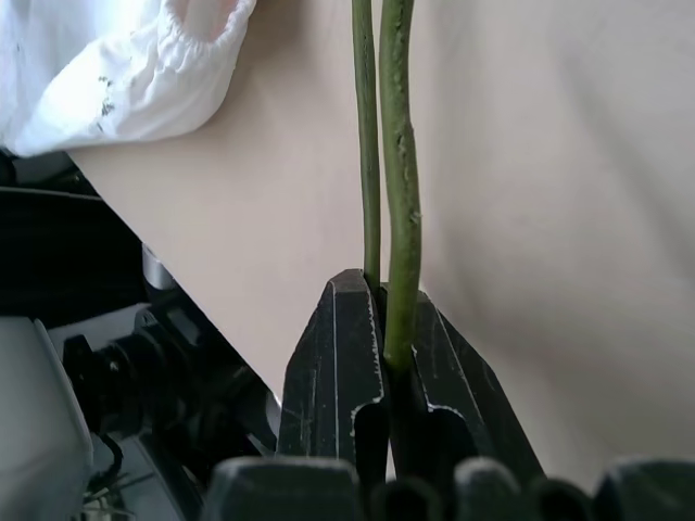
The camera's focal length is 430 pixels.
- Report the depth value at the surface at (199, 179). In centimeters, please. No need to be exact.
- 20 centimeters
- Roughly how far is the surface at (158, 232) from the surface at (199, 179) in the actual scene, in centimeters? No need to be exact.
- 6 centimeters
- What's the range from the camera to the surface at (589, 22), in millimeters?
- 93 millimeters
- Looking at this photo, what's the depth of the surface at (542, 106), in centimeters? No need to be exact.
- 10 centimeters
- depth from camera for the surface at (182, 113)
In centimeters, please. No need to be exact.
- 18 centimeters
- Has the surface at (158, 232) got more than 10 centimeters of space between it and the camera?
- Yes
